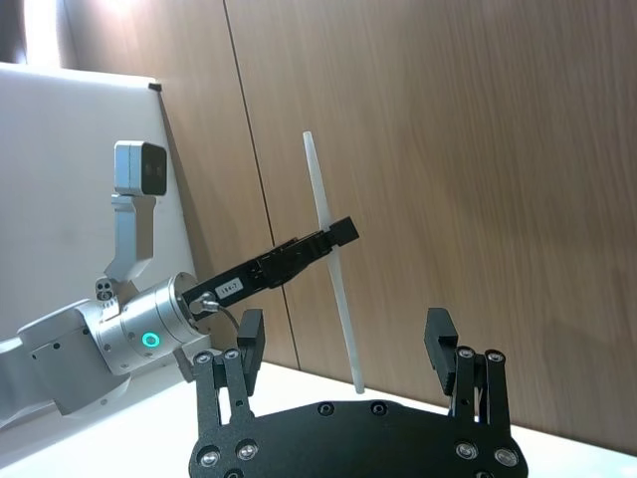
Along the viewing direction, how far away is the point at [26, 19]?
111.5 centimetres
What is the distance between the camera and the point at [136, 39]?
86.7 centimetres
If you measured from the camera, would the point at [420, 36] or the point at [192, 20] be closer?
The point at [420, 36]
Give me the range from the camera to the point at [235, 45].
61.6 centimetres
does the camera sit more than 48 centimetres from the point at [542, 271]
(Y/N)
N
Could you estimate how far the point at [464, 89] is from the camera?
37.6 centimetres
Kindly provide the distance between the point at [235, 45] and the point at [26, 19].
92.0 centimetres
